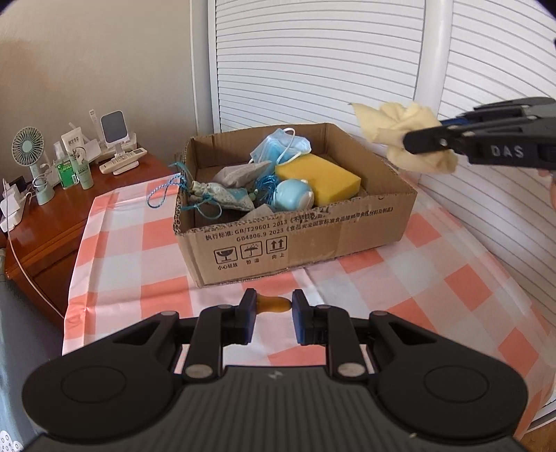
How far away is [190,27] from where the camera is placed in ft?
2.218

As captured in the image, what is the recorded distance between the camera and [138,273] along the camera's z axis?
10.64 inches

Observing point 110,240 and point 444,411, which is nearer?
point 444,411

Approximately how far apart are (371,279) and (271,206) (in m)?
0.142

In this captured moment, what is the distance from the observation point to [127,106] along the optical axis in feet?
2.300

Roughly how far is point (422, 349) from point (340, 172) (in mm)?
298

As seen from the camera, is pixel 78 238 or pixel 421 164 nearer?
pixel 421 164

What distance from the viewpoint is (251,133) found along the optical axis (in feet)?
1.355

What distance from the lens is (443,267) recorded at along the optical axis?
0.275m

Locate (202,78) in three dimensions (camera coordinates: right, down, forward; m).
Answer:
(-0.275, -0.585, 0.824)

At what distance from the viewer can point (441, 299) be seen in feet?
0.793

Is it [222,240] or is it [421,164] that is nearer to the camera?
[421,164]

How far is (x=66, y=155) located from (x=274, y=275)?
24.07 inches

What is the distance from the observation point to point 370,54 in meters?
0.419

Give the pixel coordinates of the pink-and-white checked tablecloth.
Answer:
(434, 278)

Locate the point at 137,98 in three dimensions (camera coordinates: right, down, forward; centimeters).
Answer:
(-47.8, -46.6, 71.1)

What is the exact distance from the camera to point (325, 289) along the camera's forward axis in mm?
261

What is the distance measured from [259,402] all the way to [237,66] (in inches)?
35.30
